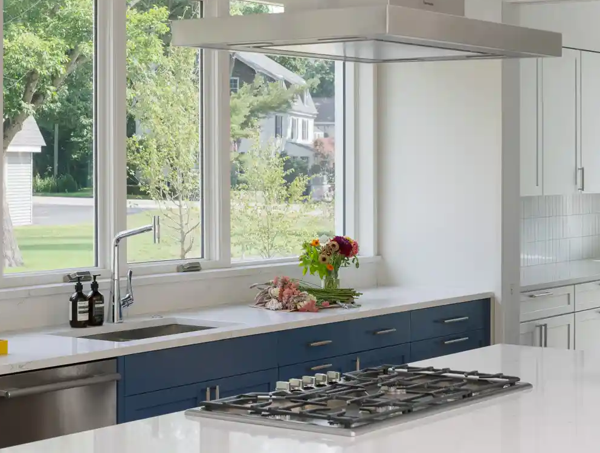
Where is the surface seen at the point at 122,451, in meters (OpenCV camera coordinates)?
(-0.40, 0.50, 2.90)

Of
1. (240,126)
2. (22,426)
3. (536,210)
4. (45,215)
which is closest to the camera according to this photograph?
(22,426)

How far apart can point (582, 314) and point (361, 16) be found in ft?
14.5

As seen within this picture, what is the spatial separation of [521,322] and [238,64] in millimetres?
1979

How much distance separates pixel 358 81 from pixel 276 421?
4029 mm

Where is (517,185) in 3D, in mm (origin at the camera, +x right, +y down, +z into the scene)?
(1116, -209, 6643)

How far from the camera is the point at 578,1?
7066 millimetres

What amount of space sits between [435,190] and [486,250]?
449mm

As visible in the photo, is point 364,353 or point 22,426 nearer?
point 22,426

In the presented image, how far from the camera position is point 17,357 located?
4.29 m

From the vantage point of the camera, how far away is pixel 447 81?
6713 mm

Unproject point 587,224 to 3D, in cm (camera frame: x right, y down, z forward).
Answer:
(179, -1, 806)

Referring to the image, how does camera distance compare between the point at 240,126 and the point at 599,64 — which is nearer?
the point at 240,126

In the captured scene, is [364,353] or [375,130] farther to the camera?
[375,130]

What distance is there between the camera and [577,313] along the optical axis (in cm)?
729

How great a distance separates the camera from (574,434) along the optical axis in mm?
3061

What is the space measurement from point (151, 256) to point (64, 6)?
114 centimetres

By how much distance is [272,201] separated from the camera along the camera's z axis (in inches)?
256

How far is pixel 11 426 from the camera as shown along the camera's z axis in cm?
421

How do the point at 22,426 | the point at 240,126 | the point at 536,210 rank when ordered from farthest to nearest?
the point at 536,210
the point at 240,126
the point at 22,426

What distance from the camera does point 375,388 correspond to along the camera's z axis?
3580 millimetres

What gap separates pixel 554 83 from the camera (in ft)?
23.5

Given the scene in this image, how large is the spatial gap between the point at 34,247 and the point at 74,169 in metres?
0.39
